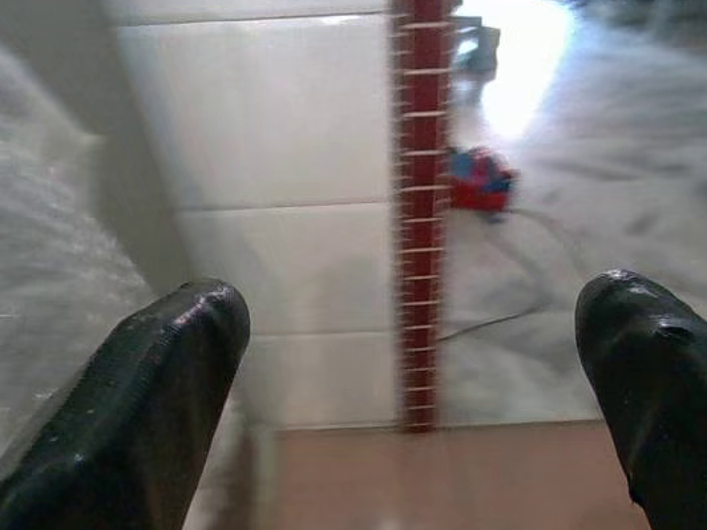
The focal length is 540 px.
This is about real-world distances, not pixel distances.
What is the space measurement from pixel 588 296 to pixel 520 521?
0.842 m

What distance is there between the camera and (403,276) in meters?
0.739

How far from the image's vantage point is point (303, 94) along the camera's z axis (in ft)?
1.941

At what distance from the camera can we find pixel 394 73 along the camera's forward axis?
0.577 meters

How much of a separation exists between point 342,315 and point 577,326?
0.694m

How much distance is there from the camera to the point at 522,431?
914mm

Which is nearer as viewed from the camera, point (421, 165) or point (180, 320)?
point (180, 320)

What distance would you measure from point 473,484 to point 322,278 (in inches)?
16.79

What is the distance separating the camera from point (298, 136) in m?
0.619

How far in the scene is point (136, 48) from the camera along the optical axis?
0.559 meters

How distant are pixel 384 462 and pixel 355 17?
678 millimetres

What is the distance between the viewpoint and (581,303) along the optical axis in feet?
0.328

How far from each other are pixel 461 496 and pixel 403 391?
0.625 ft

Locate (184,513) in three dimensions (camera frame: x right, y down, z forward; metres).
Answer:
(-0.024, 0.035, 0.076)

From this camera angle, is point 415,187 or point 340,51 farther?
point 415,187

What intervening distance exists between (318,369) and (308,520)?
9.37 inches

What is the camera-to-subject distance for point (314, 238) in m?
0.705

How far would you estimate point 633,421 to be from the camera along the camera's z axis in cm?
7.8

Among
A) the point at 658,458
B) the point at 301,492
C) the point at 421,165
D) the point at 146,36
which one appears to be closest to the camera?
the point at 658,458

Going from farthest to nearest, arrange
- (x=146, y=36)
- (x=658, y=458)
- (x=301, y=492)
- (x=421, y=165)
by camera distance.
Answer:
(x=301, y=492) → (x=421, y=165) → (x=146, y=36) → (x=658, y=458)

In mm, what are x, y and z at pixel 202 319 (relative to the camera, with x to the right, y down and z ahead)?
(-23, 8, 83)

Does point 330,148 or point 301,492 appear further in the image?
point 301,492

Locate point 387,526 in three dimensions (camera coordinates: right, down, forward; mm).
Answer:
(52, 409, 824)
